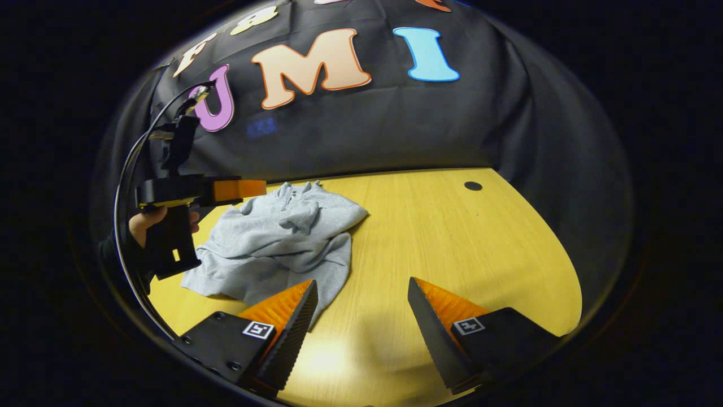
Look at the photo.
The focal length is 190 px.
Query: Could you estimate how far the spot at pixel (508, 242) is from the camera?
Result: 26.9 cm
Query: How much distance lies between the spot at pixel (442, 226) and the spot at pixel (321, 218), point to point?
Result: 26.7 cm
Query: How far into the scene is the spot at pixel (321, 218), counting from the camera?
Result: 40.3 cm
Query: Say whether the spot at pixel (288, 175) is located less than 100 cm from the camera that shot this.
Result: yep
